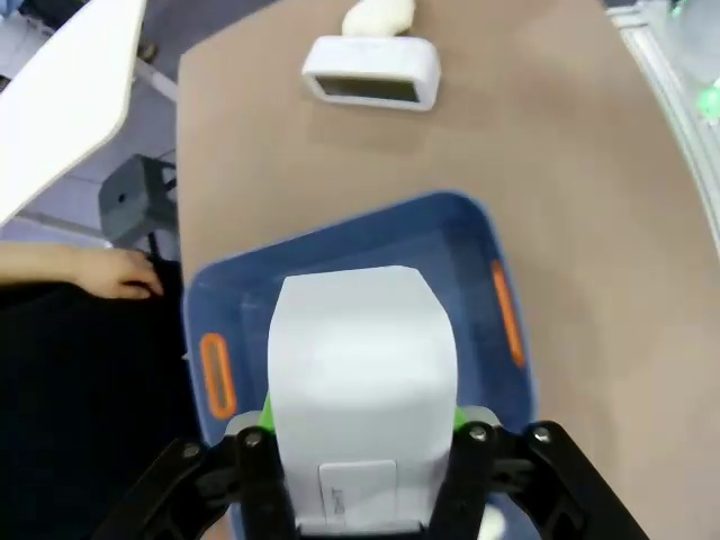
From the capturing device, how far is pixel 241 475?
3.51 inches

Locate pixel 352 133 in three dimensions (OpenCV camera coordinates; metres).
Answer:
(-0.008, -0.157, 0.431)

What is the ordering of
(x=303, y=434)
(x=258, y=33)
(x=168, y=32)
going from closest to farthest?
(x=303, y=434)
(x=258, y=33)
(x=168, y=32)

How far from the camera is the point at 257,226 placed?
1.480ft

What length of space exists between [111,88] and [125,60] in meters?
0.068

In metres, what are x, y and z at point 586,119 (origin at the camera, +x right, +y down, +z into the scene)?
(0.234, -0.161, 0.355)

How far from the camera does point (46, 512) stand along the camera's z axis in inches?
11.81

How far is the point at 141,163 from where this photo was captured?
49.69 inches

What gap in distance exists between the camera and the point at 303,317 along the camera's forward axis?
0.103 m

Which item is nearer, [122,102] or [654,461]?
[654,461]

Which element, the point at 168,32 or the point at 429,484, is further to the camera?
the point at 168,32

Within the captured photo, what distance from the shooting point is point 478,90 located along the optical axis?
39.4cm

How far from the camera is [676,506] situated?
269 mm

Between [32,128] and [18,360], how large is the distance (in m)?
0.777

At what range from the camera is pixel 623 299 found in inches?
12.76

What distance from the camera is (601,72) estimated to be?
35.5 centimetres

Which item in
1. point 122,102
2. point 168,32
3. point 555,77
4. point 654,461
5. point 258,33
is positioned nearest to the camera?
point 654,461

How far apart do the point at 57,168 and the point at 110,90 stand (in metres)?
0.198

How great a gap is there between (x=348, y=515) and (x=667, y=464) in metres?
0.370

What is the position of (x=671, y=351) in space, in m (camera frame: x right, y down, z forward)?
(0.293, 0.071, 0.301)

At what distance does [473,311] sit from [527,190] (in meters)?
0.128

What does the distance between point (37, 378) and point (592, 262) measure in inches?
23.77

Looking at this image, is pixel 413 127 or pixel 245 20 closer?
pixel 413 127
